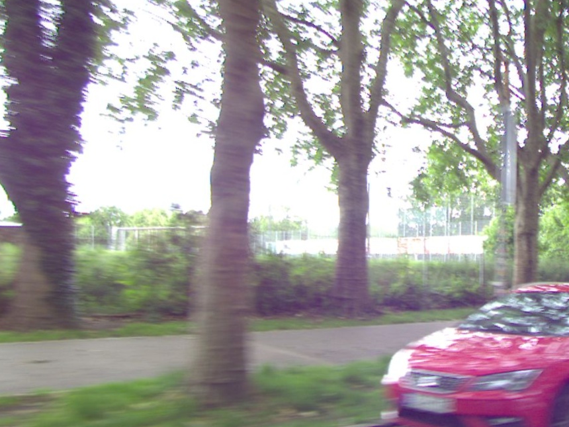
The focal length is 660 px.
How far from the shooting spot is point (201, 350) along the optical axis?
276 inches

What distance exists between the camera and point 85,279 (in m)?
14.6

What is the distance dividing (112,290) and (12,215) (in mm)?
3924

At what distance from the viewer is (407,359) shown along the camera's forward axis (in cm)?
580

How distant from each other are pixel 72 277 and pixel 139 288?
226cm

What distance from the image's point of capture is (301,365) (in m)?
9.02

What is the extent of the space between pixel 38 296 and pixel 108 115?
7.04 meters

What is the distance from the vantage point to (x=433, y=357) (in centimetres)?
554

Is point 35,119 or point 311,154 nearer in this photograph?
point 35,119

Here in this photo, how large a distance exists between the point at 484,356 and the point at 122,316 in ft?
35.5

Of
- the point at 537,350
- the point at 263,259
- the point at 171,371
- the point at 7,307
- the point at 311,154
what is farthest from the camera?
the point at 311,154

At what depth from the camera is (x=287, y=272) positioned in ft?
55.3

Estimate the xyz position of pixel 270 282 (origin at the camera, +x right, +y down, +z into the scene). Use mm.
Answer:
(-302, 1679, 16717)

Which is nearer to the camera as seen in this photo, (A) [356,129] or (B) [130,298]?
(B) [130,298]

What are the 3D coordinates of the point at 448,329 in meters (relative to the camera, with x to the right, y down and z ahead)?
(1.64, 1.12, 6.40)

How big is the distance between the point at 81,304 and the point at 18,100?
181 inches

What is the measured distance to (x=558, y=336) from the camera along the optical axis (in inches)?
214

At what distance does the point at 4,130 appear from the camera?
12.7m

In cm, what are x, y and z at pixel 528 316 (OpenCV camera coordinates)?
(281, 113, 721)

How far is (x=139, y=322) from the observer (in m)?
14.1

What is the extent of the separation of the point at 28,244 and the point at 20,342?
2197mm

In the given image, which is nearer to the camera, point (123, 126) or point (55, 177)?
point (55, 177)

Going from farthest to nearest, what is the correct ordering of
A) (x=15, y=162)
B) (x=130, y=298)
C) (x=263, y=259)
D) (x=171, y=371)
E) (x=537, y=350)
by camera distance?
(x=263, y=259) > (x=130, y=298) > (x=15, y=162) > (x=171, y=371) > (x=537, y=350)
